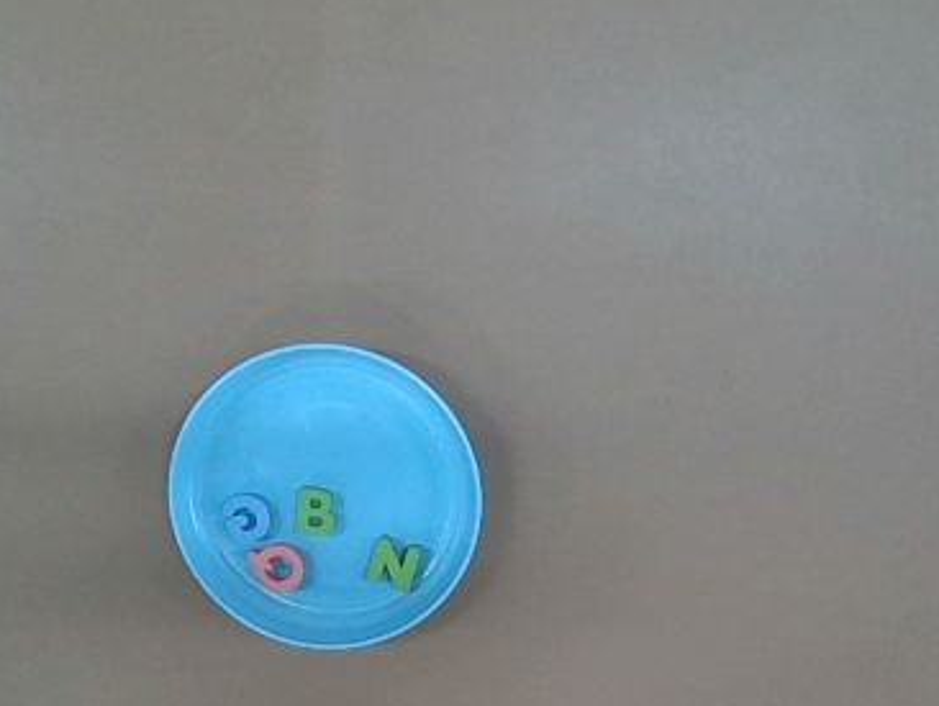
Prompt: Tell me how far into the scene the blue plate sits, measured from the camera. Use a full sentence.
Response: Along the camera's viewing axis, the blue plate is 64.3 cm out.

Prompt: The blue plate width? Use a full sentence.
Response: The blue plate is approximately 19.7 cm in width.

